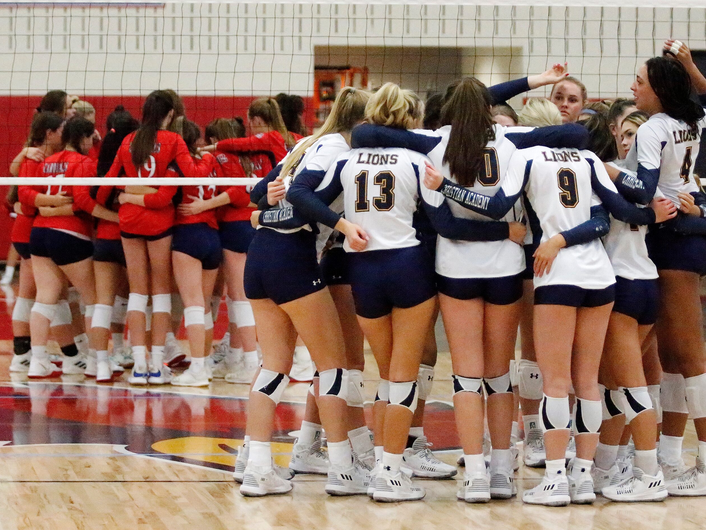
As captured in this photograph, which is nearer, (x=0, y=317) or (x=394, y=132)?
(x=394, y=132)

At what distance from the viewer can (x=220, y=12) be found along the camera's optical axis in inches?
947

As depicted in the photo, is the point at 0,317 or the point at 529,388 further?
the point at 0,317

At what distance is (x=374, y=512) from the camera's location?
7.45 meters

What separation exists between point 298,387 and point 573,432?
5.00 meters

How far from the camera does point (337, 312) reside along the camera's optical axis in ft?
26.9

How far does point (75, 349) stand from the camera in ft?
45.8

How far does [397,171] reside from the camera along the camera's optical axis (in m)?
7.56

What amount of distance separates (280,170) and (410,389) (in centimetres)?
127

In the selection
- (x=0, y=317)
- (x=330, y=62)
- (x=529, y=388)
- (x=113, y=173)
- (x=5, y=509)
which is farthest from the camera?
(x=330, y=62)

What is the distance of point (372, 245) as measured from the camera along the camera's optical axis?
7.59m

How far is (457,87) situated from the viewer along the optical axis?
7677 millimetres

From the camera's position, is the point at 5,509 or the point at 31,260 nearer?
the point at 5,509

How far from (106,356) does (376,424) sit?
5.41 meters

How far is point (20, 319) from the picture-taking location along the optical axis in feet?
45.7

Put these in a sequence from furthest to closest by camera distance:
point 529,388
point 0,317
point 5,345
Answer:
point 0,317, point 5,345, point 529,388

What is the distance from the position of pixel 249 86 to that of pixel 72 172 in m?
11.9

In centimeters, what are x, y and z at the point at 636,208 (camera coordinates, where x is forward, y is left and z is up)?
(766, -122, 24)

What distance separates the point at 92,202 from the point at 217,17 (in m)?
8.44

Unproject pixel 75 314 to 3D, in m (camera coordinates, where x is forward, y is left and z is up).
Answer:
(14.31, 2.22, -0.40)

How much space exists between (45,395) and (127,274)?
5.88 ft

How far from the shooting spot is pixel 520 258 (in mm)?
7569

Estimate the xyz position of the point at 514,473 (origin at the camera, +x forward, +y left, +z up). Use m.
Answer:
(8.71, -0.79, -1.01)
